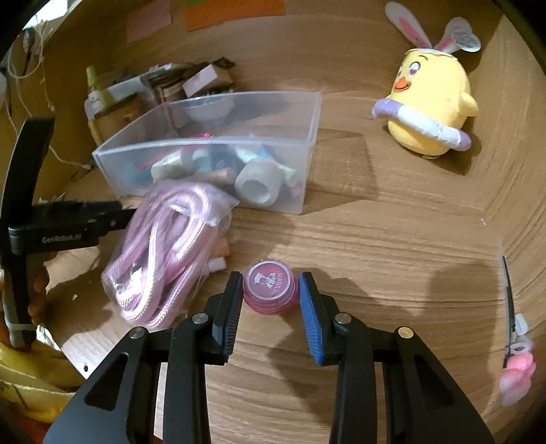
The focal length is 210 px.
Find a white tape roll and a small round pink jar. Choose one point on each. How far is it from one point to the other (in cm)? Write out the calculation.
White tape roll: pixel (258, 186), depth ≈ 17.7 cm
Small round pink jar: pixel (269, 290), depth ≈ 11.7 cm
Difference in the image plane ≈ 7.2 cm
Depth difference = 17.7 - 11.7 = 6.0 cm
Straight-line distance = √(difference in the image plane² + depth difference²) = √(7.2² + 6.0²) = 9.4 cm
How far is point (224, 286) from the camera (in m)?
0.149
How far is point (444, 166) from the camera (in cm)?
23.7
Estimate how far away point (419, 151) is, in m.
0.236
